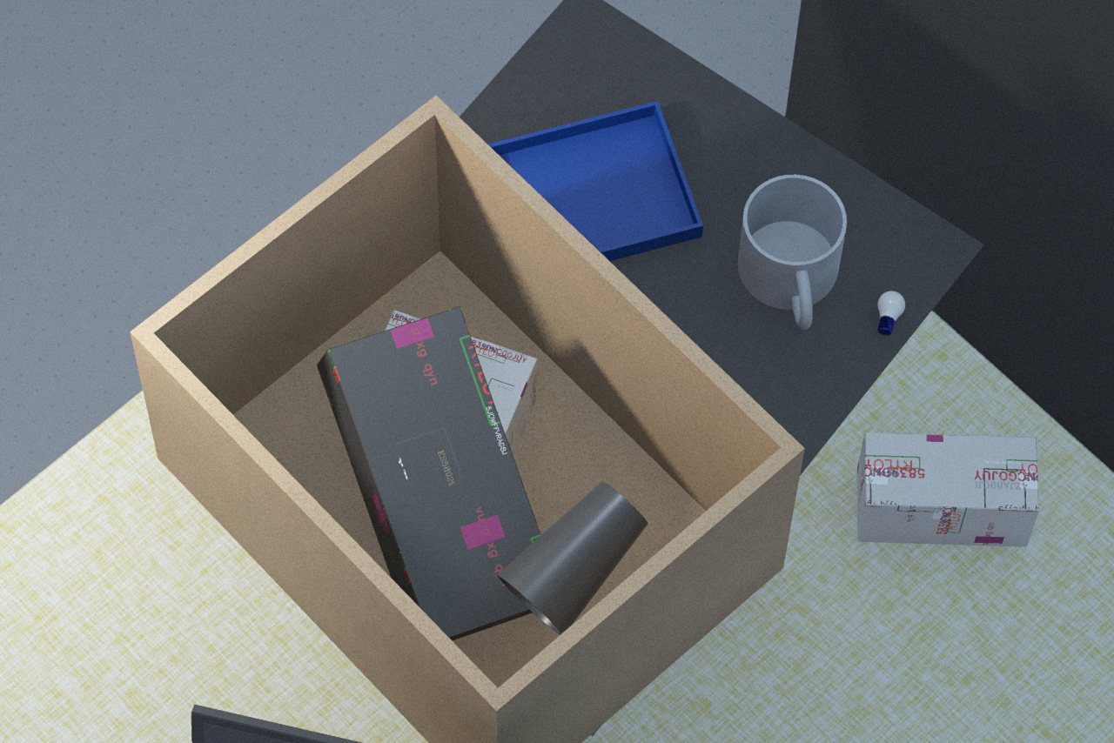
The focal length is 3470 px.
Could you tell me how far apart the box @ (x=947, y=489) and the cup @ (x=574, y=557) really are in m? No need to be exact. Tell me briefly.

Somewhere around 0.3 m.

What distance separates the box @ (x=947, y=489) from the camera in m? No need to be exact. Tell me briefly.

Maybe 2.7 m.

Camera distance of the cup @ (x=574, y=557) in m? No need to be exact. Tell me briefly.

Estimated at 2.5 m.

